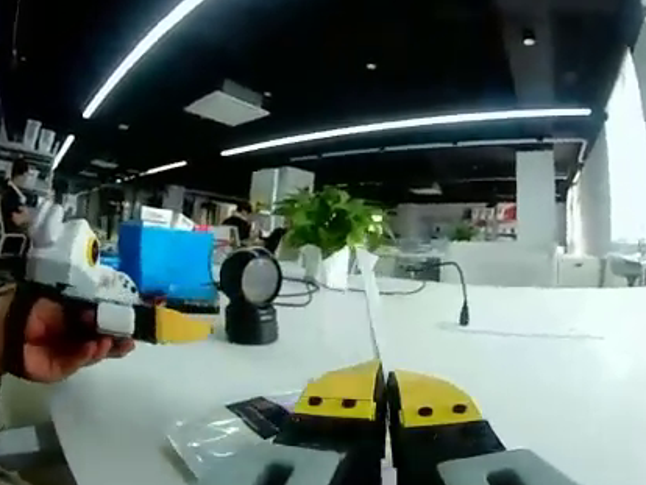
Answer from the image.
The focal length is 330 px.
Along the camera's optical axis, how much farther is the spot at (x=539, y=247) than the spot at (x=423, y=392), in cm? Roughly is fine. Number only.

93

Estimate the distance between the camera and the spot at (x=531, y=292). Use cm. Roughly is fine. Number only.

81

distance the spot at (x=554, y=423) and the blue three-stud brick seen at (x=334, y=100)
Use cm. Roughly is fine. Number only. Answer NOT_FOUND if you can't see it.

NOT_FOUND

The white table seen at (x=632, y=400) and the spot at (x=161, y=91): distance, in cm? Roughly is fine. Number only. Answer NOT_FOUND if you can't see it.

502

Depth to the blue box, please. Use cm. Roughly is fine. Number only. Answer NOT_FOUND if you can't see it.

70

